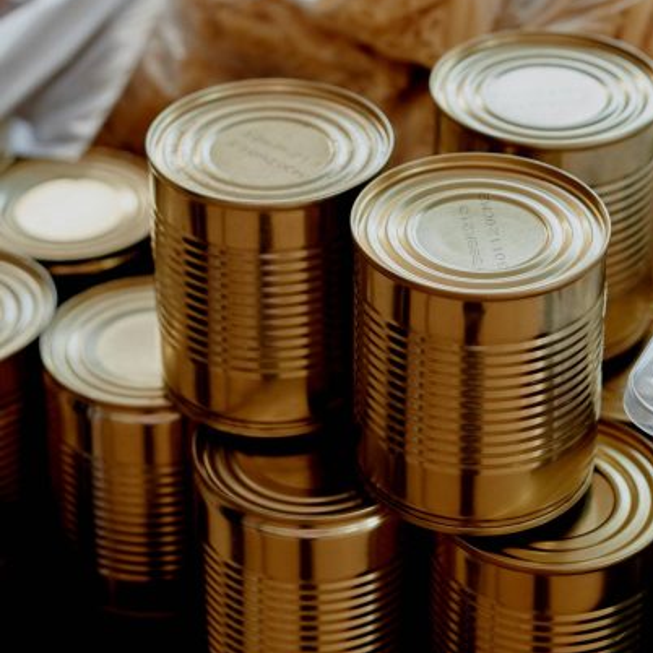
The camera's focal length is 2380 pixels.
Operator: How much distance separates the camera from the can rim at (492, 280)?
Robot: About 30.9 inches
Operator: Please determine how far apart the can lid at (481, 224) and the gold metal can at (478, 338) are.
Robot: About 2.3 inches
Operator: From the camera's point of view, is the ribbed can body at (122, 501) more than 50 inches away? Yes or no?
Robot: No
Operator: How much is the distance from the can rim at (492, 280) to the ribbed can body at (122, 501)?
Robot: About 8.4 inches
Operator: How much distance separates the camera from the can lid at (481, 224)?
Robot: About 32.2 inches
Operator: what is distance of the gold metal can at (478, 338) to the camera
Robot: About 30.5 inches
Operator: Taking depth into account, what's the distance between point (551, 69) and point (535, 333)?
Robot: About 6.4 inches
